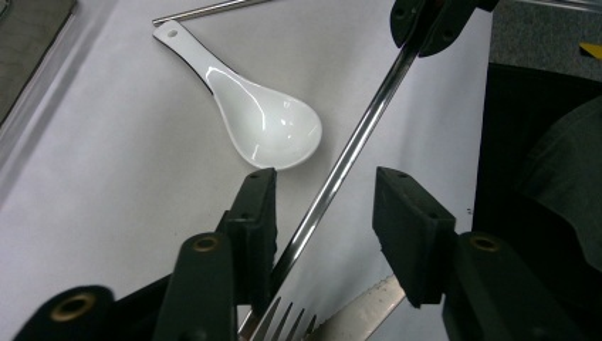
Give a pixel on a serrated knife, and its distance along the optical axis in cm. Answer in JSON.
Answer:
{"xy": [359, 313], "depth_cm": 12.3}

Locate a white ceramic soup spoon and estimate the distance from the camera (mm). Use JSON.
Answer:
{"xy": [244, 107], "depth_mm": 169}

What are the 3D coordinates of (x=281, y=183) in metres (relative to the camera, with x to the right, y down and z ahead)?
(-0.010, 0.007, 0.164)

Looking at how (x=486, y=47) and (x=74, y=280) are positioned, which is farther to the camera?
(x=486, y=47)

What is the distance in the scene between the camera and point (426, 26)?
0.330 ft

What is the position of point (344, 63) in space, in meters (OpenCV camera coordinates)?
(0.026, -0.065, 0.186)

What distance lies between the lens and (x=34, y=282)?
0.15 meters

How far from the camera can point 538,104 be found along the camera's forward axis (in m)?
0.25

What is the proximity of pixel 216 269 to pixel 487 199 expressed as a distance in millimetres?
219

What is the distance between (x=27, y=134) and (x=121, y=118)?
0.179ft

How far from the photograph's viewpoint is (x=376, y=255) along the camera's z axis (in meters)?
0.15

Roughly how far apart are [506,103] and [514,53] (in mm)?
865

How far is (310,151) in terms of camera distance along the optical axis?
0.14 metres

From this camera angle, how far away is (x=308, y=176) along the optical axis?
0.17 metres

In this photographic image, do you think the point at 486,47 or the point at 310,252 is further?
the point at 486,47

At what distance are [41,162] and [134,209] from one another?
63 millimetres

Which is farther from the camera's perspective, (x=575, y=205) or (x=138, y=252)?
(x=575, y=205)

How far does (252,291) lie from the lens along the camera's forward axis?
76 millimetres

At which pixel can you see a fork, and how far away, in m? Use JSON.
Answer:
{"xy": [284, 323], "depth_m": 0.144}

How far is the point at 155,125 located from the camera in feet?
0.58
